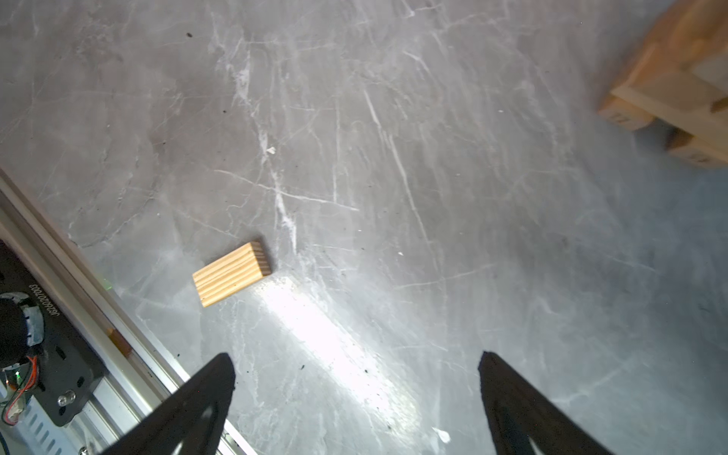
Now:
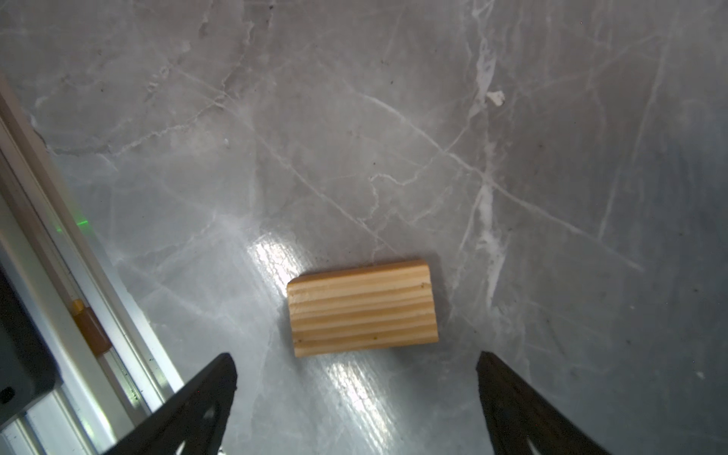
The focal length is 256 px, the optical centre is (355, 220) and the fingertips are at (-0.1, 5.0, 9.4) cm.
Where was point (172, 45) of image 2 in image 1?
[125, 176]
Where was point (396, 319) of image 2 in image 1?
[241, 273]
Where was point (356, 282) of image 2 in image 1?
[220, 261]
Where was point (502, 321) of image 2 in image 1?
[303, 259]
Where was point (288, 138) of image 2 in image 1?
[185, 202]
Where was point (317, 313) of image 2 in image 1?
[206, 283]
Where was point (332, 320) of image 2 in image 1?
[214, 283]
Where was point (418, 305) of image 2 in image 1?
[249, 262]
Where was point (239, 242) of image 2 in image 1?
[175, 263]
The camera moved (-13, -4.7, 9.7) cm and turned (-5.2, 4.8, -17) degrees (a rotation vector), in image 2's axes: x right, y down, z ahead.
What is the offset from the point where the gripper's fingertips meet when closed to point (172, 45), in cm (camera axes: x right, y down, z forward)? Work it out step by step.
Match in image 1: (125, 176)
Lens distortion: small
Corrected for the turn = (125, 176) rotated by (5.2, -4.8, 17) degrees = (104, 70)
Disparity in x = 104 - 172 = -68 px
Pixels from centre = 104 - 355 = -251 px
Depth = (focal length * move right - pixels from centre * move ahead) / disparity = (256 * (-13) - (-251) * 9.7) / (-68) = (-3328 - (-2434.7)) / (-68) = -893.3 / (-68) = 13.1 cm
Right of the camera: about -9.3 cm
Down from the camera: about -8.4 cm
From the fingertips = (right, down, depth) - fingertips = (-9.3, -8.4, 13.1) - (-0.1, 5.0, 9.4) = (-9.2, -13.4, 3.7) cm
Between the fingers? no
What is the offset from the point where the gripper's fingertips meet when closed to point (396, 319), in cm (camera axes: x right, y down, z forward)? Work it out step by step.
Match in image 1: (241, 273)
Lens distortion: small
Corrected for the turn = (241, 273) rotated by (5.2, -4.8, 17) degrees = (208, 211)
Disparity in x = 208 - 396 = -188 px
Pixels from centre = 208 - 355 = -147 px
Depth = (focal length * move right - pixels from centre * move ahead) / disparity = (256 * (-13) - (-147) * 9.7) / (-188) = (-3328 - (-1425.9)) / (-188) = -1902.1 / (-188) = 10.1 cm
Right of the camera: about 1.6 cm
Down from the camera: about 3.7 cm
From the fingertips = (right, down, depth) - fingertips = (1.6, 3.7, 10.1) - (-0.1, 5.0, 9.4) = (1.7, -1.3, 0.7) cm
Between the fingers? maybe
